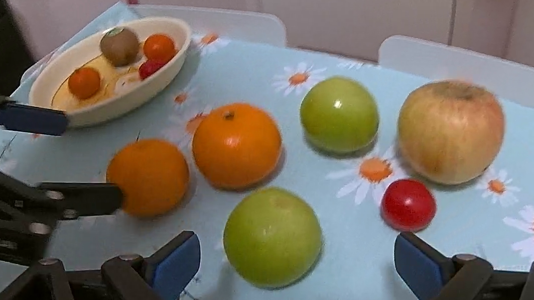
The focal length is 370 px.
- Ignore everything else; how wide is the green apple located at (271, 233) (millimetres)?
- 52mm
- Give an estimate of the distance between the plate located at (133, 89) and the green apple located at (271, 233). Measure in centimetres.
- 20.8cm
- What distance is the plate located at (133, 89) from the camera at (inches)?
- 12.2in
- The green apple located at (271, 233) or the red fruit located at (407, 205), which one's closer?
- The green apple
